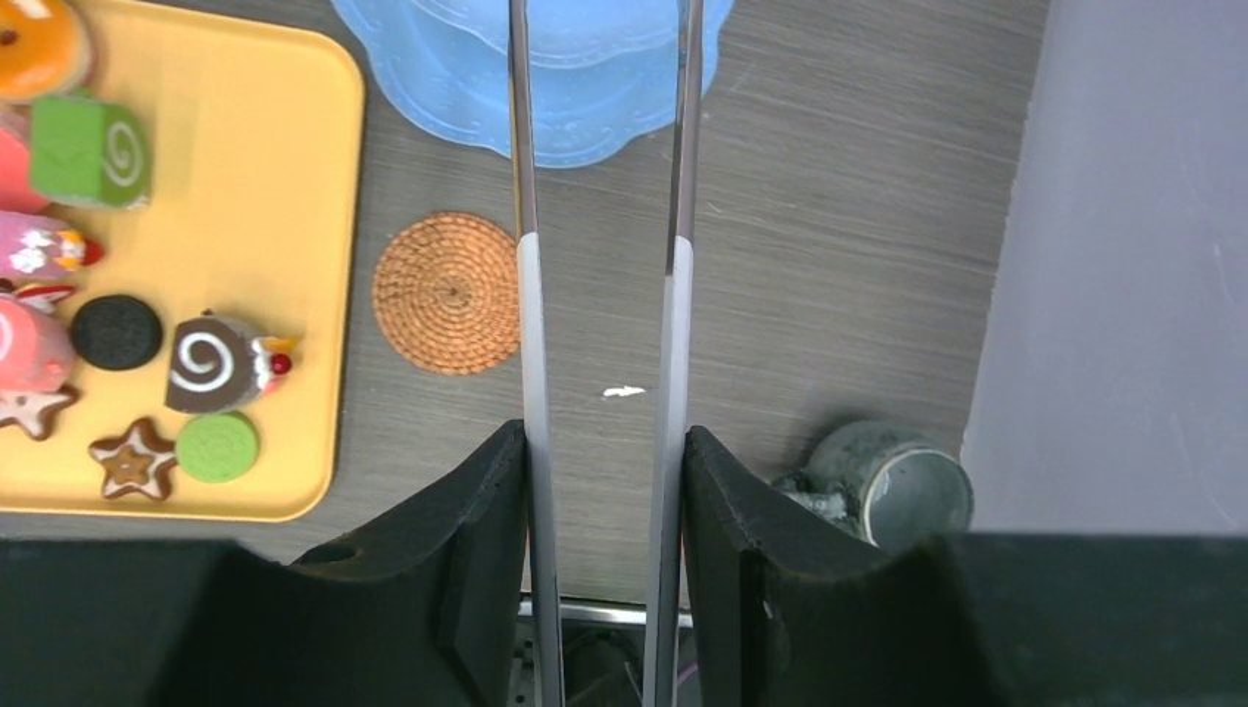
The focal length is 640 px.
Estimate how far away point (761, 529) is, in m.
0.085
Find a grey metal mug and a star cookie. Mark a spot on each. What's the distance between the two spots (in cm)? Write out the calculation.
Grey metal mug: pixel (889, 498), depth ≈ 43.6 cm
Star cookie: pixel (136, 457), depth ≈ 38.0 cm
Offset across the image ≈ 47.9 cm
Depth offset = 43.6 − 38.0 = 5.6 cm
Straight-line distance = √(offset across the image² + depth offset²) = √(47.9² + 5.6²) = 48.2 cm
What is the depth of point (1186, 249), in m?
0.388
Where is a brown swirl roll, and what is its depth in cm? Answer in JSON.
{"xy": [212, 360], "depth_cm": 36.8}
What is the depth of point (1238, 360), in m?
0.354
